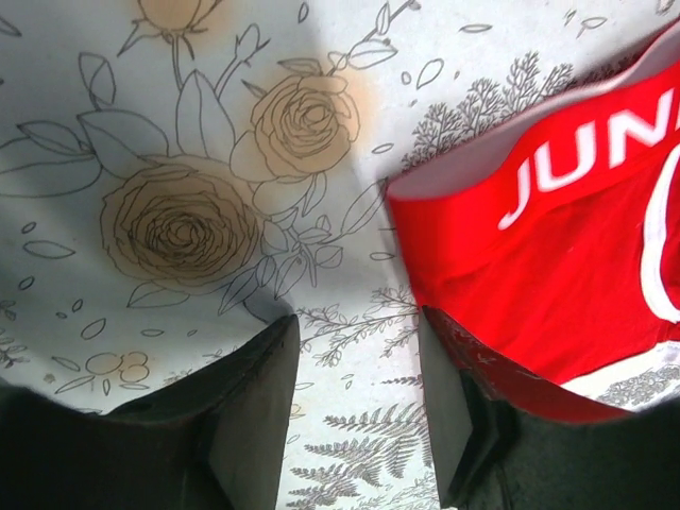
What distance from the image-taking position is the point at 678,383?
12.35 inches

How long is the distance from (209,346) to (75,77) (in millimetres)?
85

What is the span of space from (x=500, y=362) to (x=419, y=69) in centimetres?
7.3

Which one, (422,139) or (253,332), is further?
(253,332)

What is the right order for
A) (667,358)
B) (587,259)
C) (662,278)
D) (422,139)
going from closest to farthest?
(422,139), (587,259), (662,278), (667,358)

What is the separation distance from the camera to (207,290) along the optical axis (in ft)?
0.436

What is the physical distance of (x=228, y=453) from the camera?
6.8 cm

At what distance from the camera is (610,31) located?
122 mm

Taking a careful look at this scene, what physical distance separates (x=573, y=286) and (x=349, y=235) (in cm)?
10.5

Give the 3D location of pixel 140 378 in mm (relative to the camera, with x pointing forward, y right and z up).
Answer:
(146, -62, -39)

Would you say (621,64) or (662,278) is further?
(662,278)

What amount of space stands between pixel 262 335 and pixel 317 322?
0.156 feet

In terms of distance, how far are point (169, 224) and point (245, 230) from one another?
19mm

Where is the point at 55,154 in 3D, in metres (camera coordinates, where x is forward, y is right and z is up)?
(0.099, -0.060, 0.021)

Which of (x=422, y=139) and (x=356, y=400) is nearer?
(x=422, y=139)

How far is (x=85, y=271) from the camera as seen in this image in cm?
11.8

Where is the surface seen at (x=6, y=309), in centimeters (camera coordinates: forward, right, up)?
(11.7, -8.3, -1.4)

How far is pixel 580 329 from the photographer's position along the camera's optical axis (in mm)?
206

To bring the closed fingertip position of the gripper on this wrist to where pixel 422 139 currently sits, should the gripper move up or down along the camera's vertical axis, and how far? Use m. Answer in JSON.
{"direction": "up", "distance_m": 0.052}

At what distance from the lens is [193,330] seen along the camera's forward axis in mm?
140

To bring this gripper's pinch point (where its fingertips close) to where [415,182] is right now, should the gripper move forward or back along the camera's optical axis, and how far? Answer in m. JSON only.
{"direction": "back", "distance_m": 0.021}

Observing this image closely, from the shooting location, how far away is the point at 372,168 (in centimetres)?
12.6

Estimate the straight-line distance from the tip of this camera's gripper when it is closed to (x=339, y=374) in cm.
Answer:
3.9

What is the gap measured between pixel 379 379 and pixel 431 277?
60 millimetres

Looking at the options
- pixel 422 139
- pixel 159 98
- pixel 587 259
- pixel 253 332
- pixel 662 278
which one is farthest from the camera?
pixel 662 278

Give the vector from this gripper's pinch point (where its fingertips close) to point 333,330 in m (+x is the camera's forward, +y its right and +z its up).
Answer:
(0.012, -0.009, -0.006)

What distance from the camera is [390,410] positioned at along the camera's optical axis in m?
0.205
